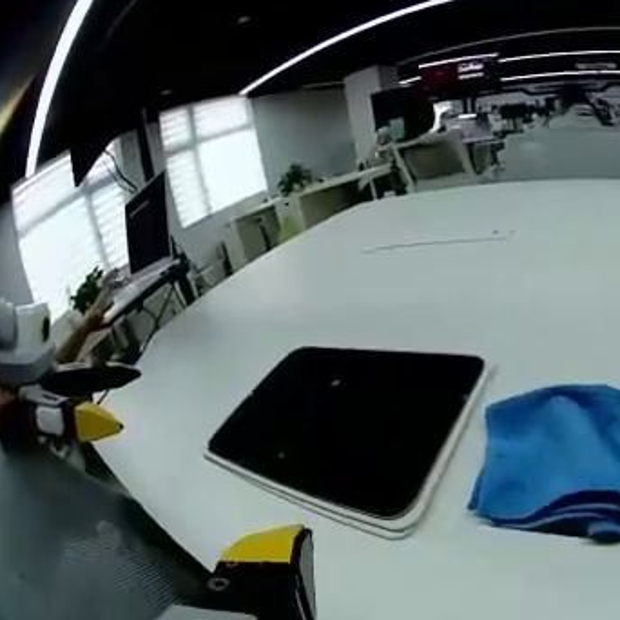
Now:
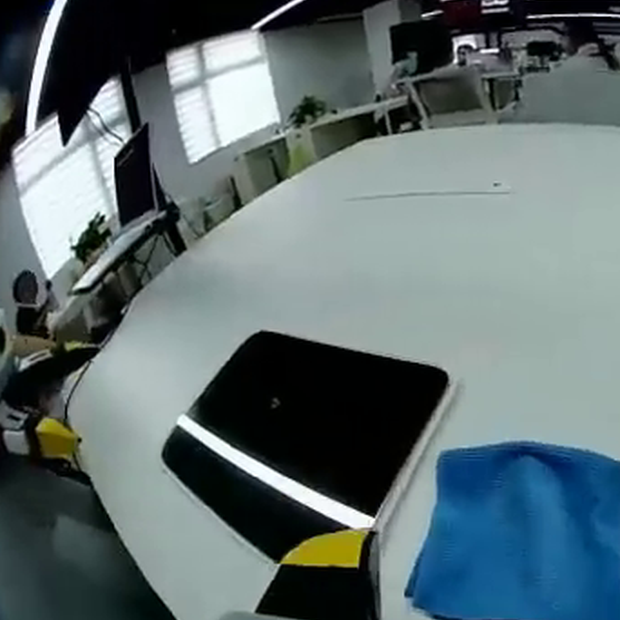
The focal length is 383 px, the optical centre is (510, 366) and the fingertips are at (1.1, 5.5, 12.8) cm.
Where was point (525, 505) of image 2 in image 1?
[560, 427]
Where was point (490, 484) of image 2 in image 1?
[530, 420]
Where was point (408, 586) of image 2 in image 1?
[471, 501]
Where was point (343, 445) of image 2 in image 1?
[397, 415]
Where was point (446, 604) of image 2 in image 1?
[505, 508]
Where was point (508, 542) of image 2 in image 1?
[550, 455]
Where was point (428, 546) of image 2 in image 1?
[486, 468]
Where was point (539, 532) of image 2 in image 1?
[574, 442]
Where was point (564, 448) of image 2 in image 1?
[587, 385]
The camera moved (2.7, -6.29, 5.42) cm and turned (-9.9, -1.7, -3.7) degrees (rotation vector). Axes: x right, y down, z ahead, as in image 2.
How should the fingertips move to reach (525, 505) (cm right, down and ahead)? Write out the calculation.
Same point in image 1: (560, 427)
Lens distortion: small
With the camera's turn undone = (560, 427) rotated by (9.9, 1.7, 3.7) degrees = (569, 364)
Shift in y = 364 - 505 = -141 px
Pixels from centre = 364 - 366 = -2 px
Depth = (focal length · move down - pixels from centre · move ahead) / shift = (383 · (-6.29) - (-2) · 5.42) / (-141) = (-2409.07 - (-10.84)) / (-141) = -2398.23 / (-141) = 17.0 cm
Right of the camera ≈ 0.7 cm
Down from the camera ≈ 6.5 cm
Offset = (right, down, depth) - fingertips = (0.7, 6.5, 17.0) - (1.1, 5.5, 12.8) = (-0.4, 1.0, 4.2) cm
Between the fingers? no
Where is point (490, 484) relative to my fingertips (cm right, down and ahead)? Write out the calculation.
Same point in image 1: (530, 420)
Lens distortion: small
With the camera's turn undone = (530, 420) rotated by (9.9, 1.7, 3.7) degrees = (540, 355)
Shift in y = 355 - 484 = -129 px
Pixels from centre = 355 - 366 = -11 px
Depth = (focal length · move down - pixels from centre · move ahead) / shift = (383 · (-6.29) - (-11) · 5.42) / (-129) = (-2409.07 - (-59.62)) / (-129) = -2349.45 / (-129) = 18.2 cm
Right of the camera ≈ -1.0 cm
Down from the camera ≈ 5.8 cm
Offset = (right, down, depth) - fingertips = (-1.0, 5.8, 18.2) - (1.1, 5.5, 12.8) = (-2.1, 0.3, 5.4) cm
Between the fingers? no
